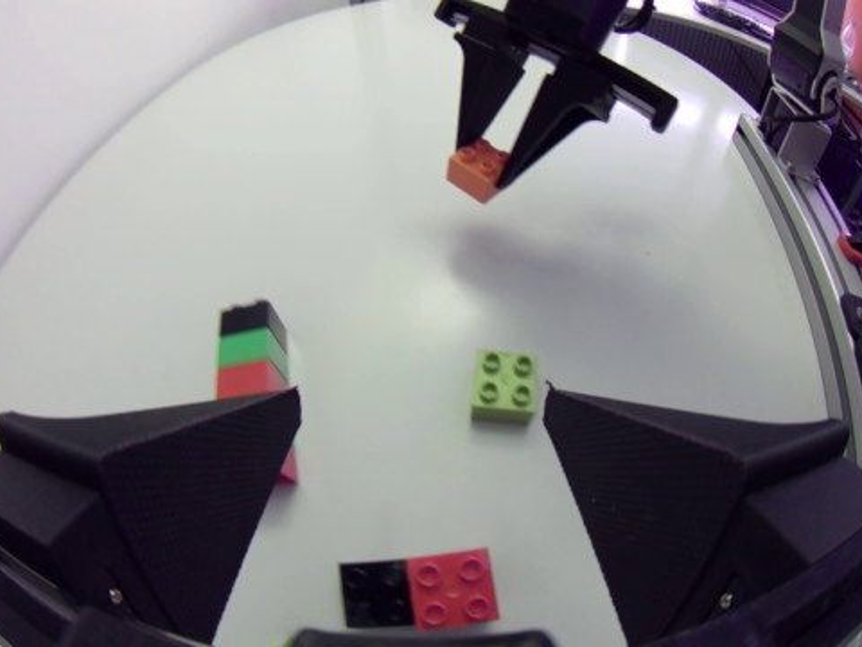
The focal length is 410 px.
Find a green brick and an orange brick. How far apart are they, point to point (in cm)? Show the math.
Green brick: pixel (503, 401), depth: about 18.7 cm
Orange brick: pixel (476, 160), depth: about 23.4 cm
Difference in the image plane: about 13.0 cm
Depth difference = 23.4 - 18.7 = 4.7 cm
Distance = sqrt(difference in the image plane^2 + depth difference^2) = sqrt(13.0^2 + 4.7^2) = 13.8 cm
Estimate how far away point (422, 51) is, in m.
0.507
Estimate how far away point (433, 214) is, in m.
0.295
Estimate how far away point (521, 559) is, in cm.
15.6
